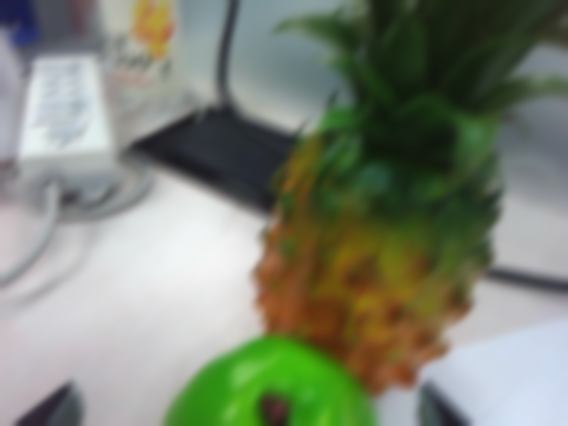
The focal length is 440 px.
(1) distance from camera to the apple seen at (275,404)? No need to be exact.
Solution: 0.13 metres
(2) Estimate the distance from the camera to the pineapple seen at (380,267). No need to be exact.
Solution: 0.15 metres
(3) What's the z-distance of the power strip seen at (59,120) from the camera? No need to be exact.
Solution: 0.30 metres
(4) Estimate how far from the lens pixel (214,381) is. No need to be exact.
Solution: 0.14 metres
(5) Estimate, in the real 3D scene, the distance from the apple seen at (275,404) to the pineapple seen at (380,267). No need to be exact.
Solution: 0.05 metres
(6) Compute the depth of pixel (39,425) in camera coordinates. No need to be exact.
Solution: 0.08 metres
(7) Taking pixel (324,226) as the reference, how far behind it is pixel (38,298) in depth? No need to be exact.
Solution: 0.09 metres
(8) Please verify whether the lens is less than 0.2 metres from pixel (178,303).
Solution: no
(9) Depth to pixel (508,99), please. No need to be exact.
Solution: 0.13 metres
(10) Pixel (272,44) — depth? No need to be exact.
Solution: 0.42 metres
